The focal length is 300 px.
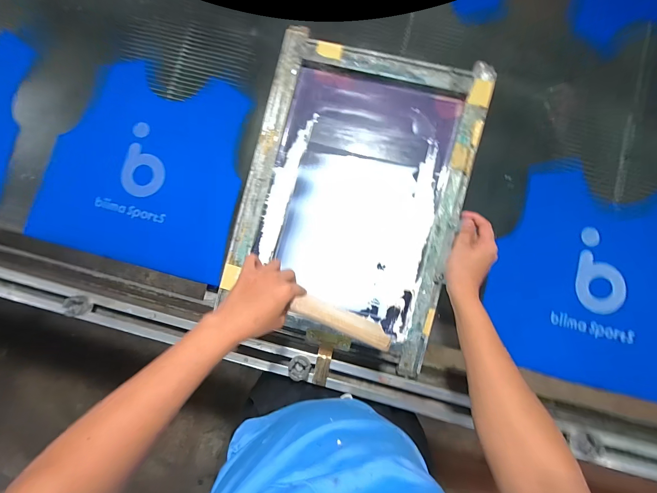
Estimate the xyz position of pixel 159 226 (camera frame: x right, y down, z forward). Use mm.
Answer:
(-351, -42, 630)

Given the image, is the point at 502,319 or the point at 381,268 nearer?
the point at 381,268

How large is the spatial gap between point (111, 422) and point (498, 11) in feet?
3.159

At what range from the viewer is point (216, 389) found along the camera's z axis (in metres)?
1.304

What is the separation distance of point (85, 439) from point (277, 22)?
2.521 feet

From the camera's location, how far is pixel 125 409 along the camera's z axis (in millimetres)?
302

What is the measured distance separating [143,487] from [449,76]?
1.987 meters

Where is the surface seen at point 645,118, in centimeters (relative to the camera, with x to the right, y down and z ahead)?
(63.2, -25.4, 60.3)

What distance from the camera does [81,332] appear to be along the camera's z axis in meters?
1.604

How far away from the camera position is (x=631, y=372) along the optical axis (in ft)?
1.961

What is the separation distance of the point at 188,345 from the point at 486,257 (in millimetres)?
438

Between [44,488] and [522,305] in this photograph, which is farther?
[522,305]

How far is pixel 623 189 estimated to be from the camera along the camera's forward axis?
0.582m

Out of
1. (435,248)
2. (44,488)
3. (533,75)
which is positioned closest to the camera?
(44,488)

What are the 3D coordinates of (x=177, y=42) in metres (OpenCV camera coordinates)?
(-0.339, -0.459, 0.680)

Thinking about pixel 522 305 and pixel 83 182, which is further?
pixel 522 305

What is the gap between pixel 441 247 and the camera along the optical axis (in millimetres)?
552

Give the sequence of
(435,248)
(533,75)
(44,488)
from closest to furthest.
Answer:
(44,488) → (435,248) → (533,75)

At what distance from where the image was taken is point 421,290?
21.87 inches

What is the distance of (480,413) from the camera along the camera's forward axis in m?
0.378

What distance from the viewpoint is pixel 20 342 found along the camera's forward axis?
4.927ft

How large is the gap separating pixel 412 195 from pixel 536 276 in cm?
34.4

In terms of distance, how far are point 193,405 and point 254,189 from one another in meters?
1.147
